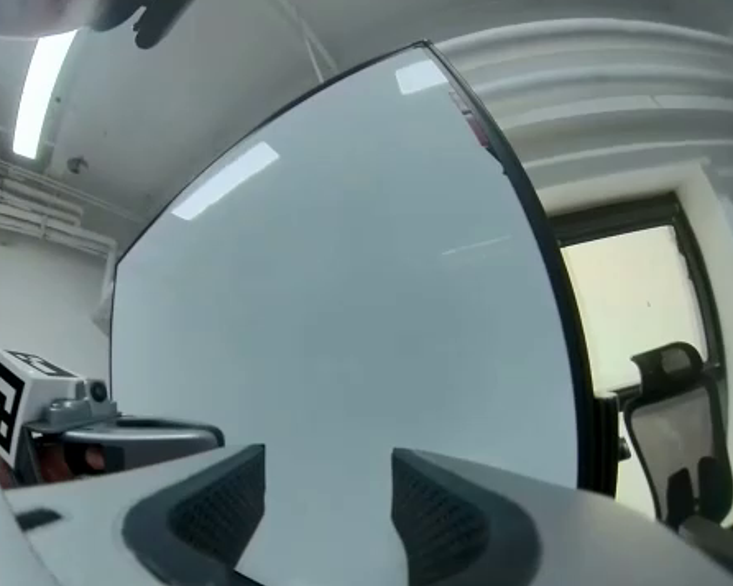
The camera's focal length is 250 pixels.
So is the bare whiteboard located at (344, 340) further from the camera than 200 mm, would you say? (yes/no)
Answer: Yes.
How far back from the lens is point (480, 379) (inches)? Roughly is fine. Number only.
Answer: 9
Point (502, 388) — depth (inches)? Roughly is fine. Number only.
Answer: 9
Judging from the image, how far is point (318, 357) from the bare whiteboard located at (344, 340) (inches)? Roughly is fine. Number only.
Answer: 2
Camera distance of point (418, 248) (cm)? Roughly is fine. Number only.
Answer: 30
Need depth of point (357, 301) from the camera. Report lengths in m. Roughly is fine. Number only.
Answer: 0.31
